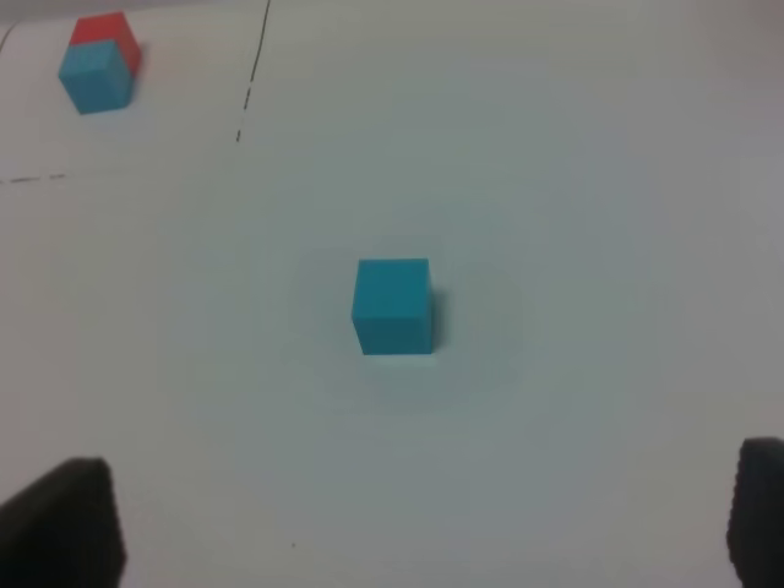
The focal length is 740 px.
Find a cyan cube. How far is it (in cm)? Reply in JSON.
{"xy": [393, 305], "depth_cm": 40.5}
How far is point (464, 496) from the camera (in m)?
0.382
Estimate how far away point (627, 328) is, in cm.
43.3
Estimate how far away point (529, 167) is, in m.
0.526
